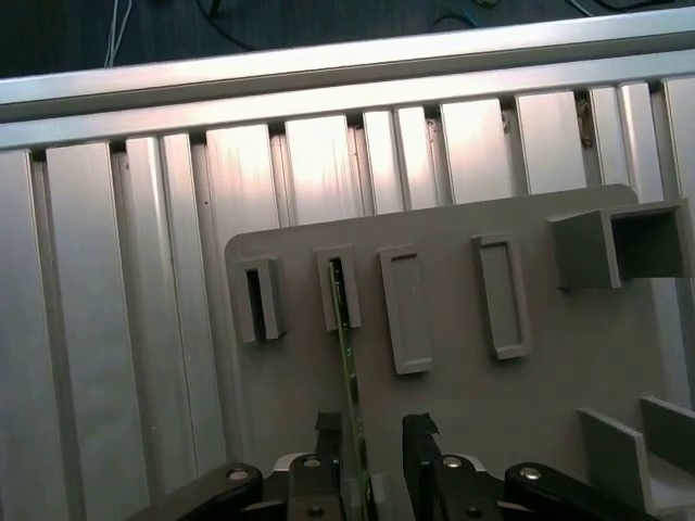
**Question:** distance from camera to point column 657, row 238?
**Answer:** ~187 mm

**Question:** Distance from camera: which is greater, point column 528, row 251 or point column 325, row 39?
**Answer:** point column 325, row 39

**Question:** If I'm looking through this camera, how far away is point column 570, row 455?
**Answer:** ~209 mm

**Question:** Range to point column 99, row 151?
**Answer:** ~213 mm

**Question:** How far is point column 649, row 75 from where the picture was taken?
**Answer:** ~223 mm

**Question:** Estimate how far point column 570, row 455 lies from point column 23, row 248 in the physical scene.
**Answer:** ~289 mm

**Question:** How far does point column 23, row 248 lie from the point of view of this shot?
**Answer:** ~212 mm

